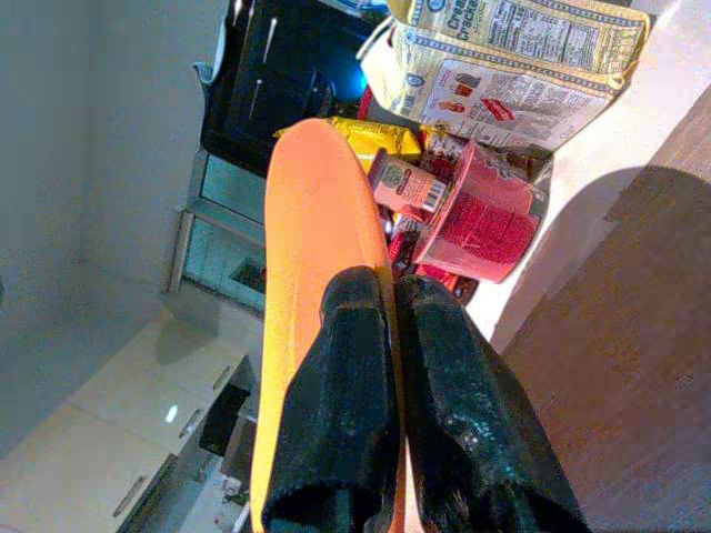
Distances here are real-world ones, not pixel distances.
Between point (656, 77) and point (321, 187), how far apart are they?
0.849ft

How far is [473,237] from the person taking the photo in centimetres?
38.3

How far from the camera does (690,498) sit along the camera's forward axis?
136 millimetres

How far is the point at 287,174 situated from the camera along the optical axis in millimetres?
198

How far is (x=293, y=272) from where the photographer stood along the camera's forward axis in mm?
207

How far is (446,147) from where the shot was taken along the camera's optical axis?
0.466 m

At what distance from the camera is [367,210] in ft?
0.348

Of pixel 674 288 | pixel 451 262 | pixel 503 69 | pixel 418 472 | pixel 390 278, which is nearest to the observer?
pixel 418 472

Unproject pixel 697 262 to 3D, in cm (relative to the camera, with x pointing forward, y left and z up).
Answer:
(17.5, -13.5, -0.1)

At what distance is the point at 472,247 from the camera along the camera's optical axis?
0.389 m

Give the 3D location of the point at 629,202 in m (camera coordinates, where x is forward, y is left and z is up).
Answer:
(0.248, -0.153, 0.032)

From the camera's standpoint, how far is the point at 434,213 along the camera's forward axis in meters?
0.428

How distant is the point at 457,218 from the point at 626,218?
146 millimetres

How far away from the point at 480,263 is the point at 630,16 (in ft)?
0.706

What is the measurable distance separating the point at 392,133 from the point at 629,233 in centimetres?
32.5

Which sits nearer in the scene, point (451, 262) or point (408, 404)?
point (408, 404)

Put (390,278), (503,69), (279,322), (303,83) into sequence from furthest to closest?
(303,83) > (503,69) > (279,322) > (390,278)

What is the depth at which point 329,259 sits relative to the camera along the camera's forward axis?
0.559 feet

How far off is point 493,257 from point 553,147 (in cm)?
12.0

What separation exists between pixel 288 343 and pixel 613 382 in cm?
14.7

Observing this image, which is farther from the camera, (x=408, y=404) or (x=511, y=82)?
(x=511, y=82)

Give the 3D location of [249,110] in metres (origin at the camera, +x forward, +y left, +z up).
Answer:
(0.729, 0.173, 0.246)

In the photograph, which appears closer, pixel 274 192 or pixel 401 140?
pixel 274 192
